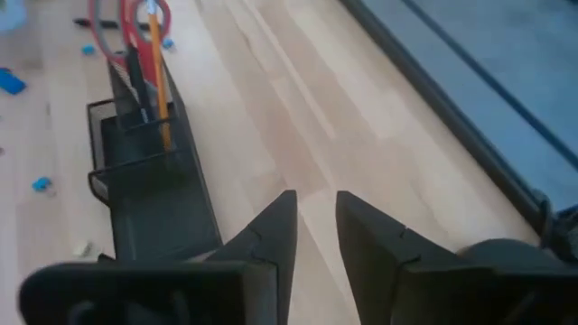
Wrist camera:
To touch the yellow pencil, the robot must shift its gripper 14.3 centimetres left, 7.2 centimetres up and 22.2 centimetres forward.
